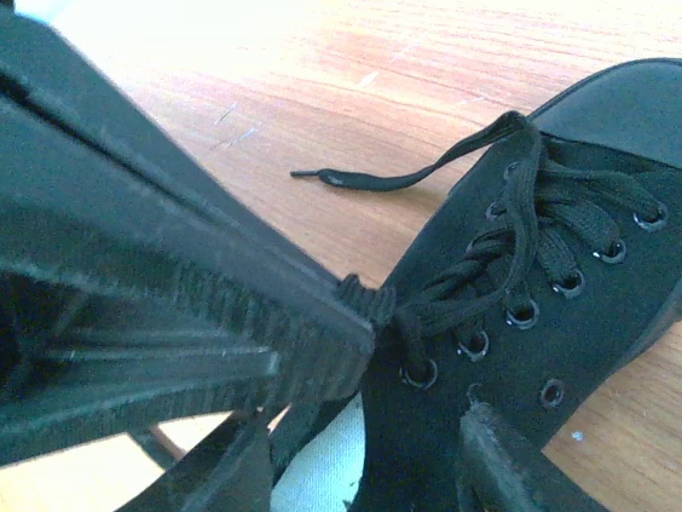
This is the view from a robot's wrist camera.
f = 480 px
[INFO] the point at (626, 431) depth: 147 mm.
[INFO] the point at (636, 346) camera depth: 135 mm.
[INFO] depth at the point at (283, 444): 133 mm.
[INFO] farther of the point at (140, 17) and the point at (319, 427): The point at (140, 17).
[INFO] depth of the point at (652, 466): 141 mm.
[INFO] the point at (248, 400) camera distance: 82 mm.
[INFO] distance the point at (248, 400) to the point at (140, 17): 458 mm.
